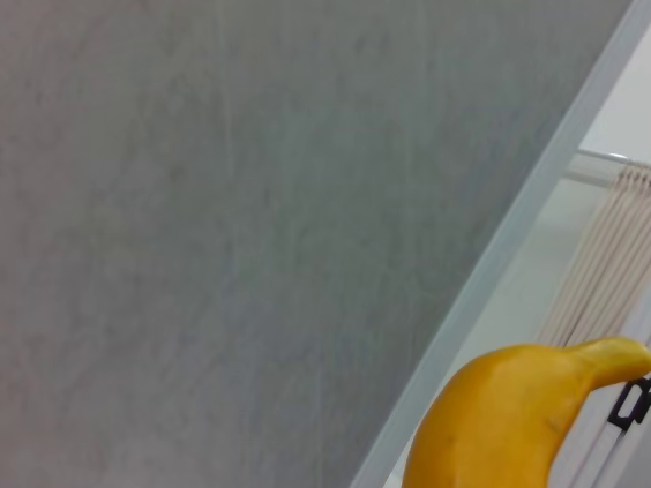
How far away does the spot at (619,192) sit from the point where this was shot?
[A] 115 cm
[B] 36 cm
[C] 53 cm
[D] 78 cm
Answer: [A]
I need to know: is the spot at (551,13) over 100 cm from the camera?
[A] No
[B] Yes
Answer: [A]
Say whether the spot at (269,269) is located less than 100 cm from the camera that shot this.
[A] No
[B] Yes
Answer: [B]
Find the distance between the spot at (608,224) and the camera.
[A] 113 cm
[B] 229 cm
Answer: [A]
